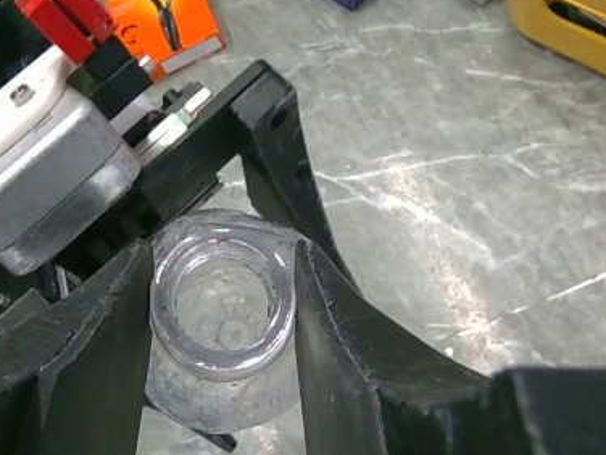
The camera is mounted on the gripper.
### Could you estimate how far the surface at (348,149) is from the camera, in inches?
21.0 inches

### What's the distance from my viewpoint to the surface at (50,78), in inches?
5.9 inches

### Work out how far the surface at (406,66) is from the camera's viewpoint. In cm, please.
54.7 centimeters

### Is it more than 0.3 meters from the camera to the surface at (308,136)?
yes

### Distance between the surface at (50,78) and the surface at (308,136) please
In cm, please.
40.5 centimeters

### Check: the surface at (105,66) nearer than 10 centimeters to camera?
no

